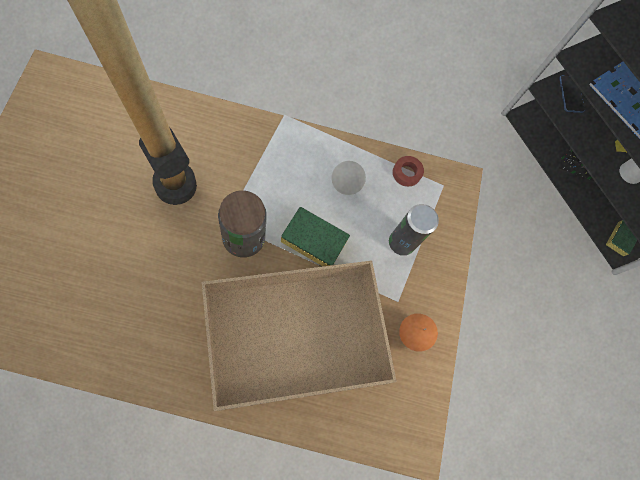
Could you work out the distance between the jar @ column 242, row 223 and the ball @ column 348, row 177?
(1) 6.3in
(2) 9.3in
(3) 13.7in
2
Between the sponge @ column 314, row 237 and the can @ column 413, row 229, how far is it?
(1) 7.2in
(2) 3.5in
1
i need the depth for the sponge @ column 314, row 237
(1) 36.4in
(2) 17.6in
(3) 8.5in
1
